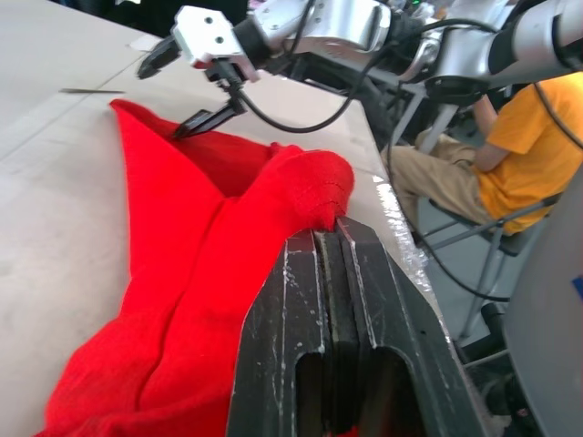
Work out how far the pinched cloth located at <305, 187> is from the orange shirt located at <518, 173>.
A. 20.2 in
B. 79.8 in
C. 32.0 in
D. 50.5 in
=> D
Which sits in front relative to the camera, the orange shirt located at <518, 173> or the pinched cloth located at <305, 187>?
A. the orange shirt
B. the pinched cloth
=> B
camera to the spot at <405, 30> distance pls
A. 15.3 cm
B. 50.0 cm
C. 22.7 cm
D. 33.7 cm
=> D
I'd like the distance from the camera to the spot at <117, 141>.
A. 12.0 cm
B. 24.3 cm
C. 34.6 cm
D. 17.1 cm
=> C
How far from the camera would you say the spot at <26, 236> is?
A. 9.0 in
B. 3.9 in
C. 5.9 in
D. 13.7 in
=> A
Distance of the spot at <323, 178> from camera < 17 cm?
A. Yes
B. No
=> A
